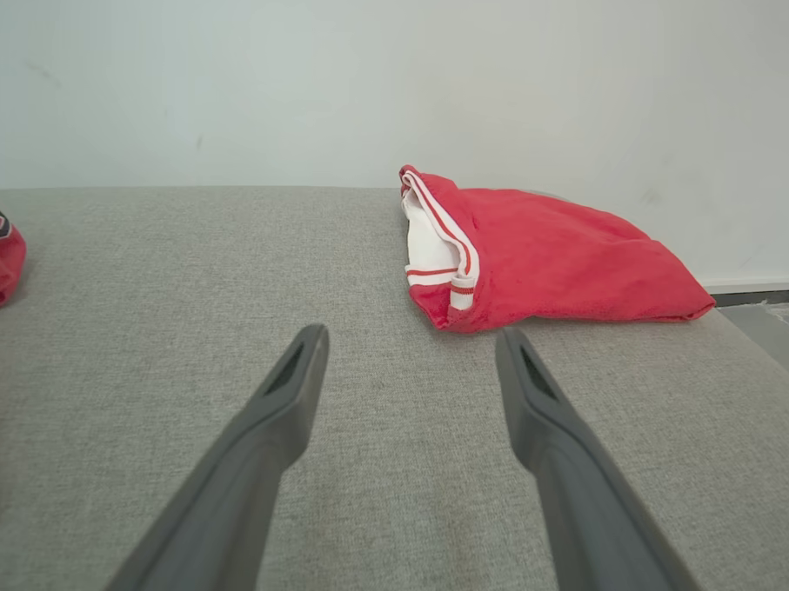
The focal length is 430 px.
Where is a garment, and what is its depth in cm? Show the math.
Location: (524, 255)
Opposite edges: (408, 243), (707, 310)
Span in pixels = √((707 − 408)² + (310 − 243)²) = 306 px
Real span ≈ 21.4 cm
Distance from the camera = focal length × real span / span in pixels = 430 × 21.4 / 306 = 30.1 cm
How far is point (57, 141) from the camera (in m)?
0.535
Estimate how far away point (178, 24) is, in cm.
49.3
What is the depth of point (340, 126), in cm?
58.7
